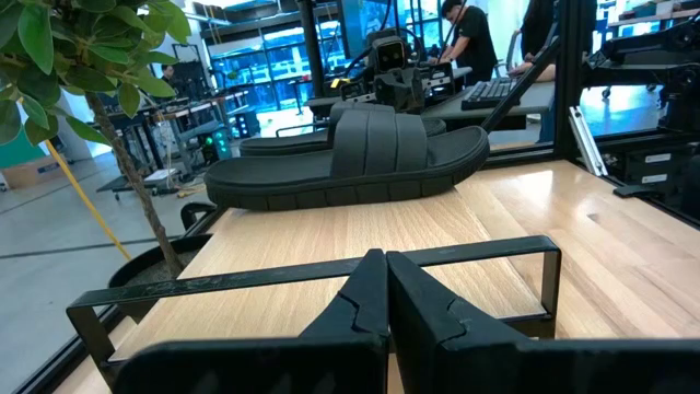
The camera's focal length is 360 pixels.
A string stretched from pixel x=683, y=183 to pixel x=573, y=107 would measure 30.3 centimeters.
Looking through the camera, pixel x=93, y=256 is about 271.9 centimeters away.
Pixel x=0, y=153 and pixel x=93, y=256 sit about 348.7 centimeters from each other.
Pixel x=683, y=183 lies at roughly 73.7 centimeters from the camera.
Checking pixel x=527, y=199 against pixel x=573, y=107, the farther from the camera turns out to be pixel x=573, y=107.
